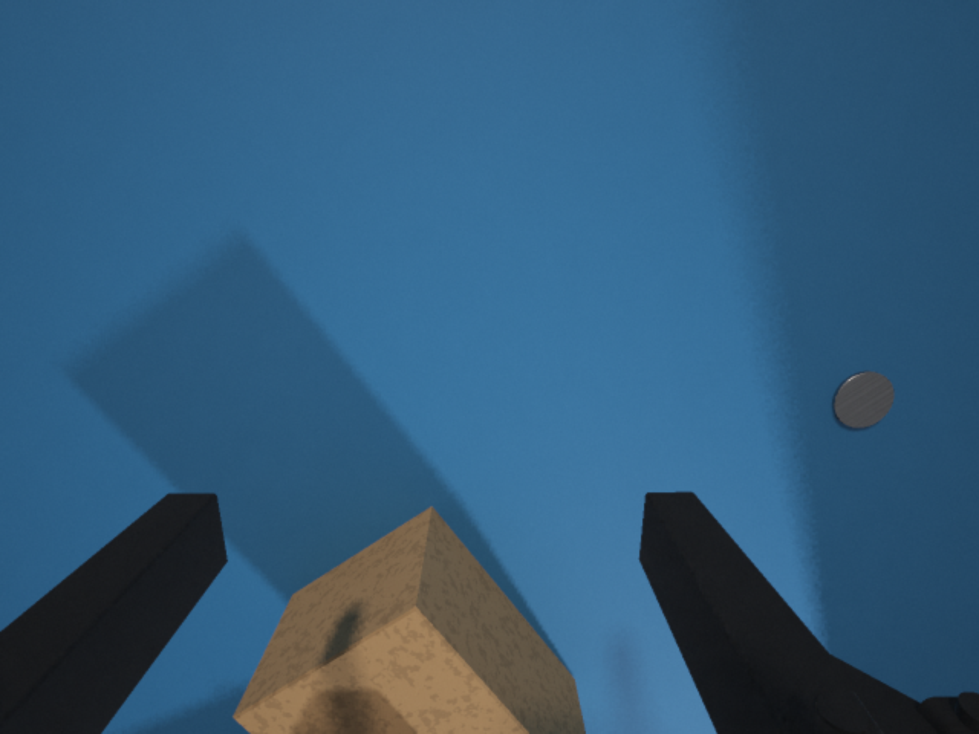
- Where does the box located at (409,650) lie vertically with respect to the gripper's line of approach, according to the wrist camera?
1: up: 0.073 metres 2: down: 0.073 metres
- 2: down: 0.073 metres
- relative position of pixel (55,112) wrt fingertips in gripper coords
1: left: 0.131 metres, down: 0.092 metres, forward: 0.101 metres 2: left: 0.131 metres, up: 0.092 metres, forward: 0.101 metres 3: right: 0.131 metres, up: 0.092 metres, forward: 0.101 metres 4: right: 0.131 metres, down: 0.092 metres, forward: 0.101 metres
- 2: left: 0.131 metres, up: 0.092 metres, forward: 0.101 metres
- Left or right of the claw is the box?
1: left 2: right
- 1: left
